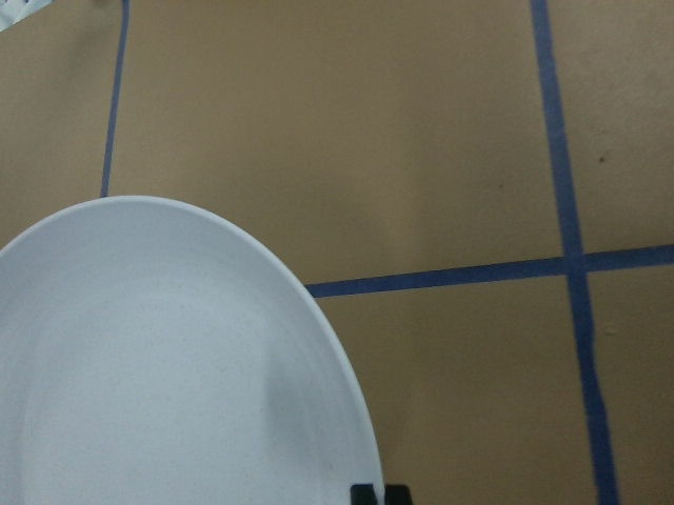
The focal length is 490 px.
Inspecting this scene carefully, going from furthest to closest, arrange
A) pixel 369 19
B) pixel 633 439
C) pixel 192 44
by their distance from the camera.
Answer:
pixel 192 44, pixel 369 19, pixel 633 439

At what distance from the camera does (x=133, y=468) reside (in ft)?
0.646

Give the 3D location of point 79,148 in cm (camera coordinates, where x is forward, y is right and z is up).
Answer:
(50.2, -26.7, 10.5)

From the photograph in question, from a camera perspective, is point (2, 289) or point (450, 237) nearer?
point (2, 289)

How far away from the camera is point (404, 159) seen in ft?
1.059

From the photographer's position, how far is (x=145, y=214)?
0.189 metres

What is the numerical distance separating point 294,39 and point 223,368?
0.976ft

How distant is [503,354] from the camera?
0.882 ft

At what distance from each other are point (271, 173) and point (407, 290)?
146 mm

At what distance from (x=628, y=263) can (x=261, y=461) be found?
0.672 ft

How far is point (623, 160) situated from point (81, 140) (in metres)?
0.488

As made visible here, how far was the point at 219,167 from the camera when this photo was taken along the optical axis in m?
0.402

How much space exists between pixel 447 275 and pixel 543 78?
0.132 meters

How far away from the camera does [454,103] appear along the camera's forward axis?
0.316m

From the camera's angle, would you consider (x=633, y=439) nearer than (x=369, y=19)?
Yes

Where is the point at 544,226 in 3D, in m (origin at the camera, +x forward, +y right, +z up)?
(0.274, 0.116, 0.014)

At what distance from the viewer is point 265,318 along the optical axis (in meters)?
0.184

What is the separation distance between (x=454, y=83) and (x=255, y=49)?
0.604 ft

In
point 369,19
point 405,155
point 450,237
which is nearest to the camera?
point 450,237

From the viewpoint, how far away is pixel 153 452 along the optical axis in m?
0.195

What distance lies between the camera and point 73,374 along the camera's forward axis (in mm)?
211

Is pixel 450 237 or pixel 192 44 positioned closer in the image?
pixel 450 237

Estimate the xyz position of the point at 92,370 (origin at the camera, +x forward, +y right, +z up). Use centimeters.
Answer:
(20.9, -10.6, -5.2)
